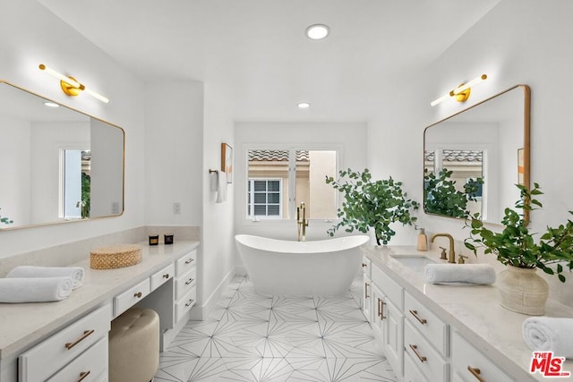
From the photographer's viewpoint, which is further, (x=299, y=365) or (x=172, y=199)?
(x=172, y=199)

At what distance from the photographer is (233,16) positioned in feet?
5.92

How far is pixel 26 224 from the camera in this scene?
5.28 feet

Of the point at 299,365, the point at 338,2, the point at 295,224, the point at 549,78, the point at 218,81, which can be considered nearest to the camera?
the point at 549,78

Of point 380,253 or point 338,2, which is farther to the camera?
point 380,253

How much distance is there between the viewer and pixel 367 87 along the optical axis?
298 centimetres

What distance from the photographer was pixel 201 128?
9.39 ft

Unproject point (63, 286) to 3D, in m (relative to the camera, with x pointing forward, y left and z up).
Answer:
(1.29, 1.02, -0.44)

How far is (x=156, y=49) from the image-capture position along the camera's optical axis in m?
2.22

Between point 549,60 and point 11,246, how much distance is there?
9.46ft

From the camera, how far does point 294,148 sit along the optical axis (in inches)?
177

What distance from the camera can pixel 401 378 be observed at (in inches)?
70.3

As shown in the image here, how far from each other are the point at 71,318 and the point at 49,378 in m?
0.21

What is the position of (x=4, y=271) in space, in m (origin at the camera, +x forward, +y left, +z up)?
(1.48, 1.48, -0.42)

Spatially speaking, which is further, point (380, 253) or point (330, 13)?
point (380, 253)

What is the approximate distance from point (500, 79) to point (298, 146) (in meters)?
3.06

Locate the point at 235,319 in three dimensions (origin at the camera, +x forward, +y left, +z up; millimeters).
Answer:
(2926, 522, -1330)

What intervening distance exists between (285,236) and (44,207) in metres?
3.14

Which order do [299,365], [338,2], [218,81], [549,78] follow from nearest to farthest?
[549,78], [338,2], [299,365], [218,81]

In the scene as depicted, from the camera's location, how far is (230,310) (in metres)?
3.14

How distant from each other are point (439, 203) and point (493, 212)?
0.61m

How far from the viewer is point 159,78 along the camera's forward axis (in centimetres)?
276

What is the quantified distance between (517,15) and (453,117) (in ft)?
2.23
